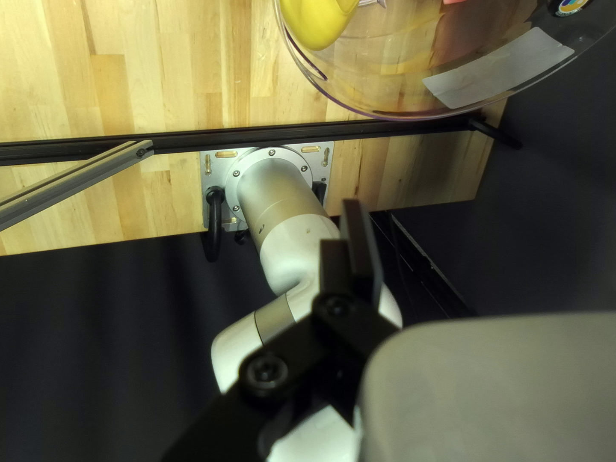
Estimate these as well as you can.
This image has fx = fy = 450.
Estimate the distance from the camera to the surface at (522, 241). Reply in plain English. About 71 centimeters from the camera.
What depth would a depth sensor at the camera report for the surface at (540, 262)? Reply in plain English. Roughly 68 centimeters from the viewpoint.
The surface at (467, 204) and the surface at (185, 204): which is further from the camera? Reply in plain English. I think the surface at (467, 204).
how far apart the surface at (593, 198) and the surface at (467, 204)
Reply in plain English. Straight line: 23 centimeters.
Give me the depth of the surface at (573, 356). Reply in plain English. 7 centimeters.
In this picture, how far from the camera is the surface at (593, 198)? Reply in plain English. Its depth is about 61 centimeters.
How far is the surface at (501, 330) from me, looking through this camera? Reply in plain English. It's about 8 centimeters away.
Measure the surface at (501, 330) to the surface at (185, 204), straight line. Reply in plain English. It's about 59 centimeters.
